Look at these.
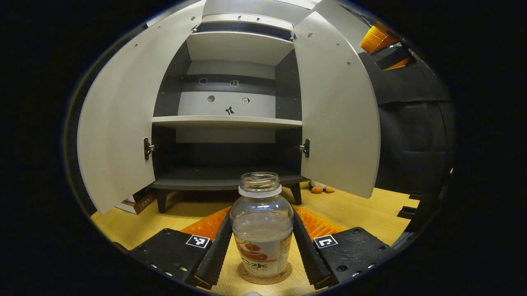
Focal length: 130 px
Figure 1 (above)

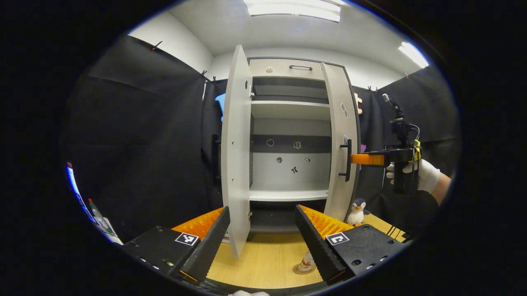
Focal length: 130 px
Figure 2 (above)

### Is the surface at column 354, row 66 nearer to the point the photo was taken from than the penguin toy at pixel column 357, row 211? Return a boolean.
False

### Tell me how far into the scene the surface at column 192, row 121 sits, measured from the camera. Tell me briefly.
36.7 in from the camera.

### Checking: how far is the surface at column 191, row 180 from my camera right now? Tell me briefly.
About 36.0 in from the camera.

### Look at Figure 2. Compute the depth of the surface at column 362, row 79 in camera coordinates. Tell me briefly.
Estimated at 50.3 in.

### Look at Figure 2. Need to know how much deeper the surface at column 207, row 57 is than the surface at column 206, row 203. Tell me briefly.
The surface at column 207, row 57 is 8.5 in farther back.

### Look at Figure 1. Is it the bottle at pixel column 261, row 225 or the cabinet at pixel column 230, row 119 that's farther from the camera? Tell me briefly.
My answer is the cabinet.

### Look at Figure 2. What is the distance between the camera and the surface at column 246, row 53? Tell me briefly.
About 54.3 in from the camera.

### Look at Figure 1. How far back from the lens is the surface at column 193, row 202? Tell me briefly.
I'd say 16.9 in.

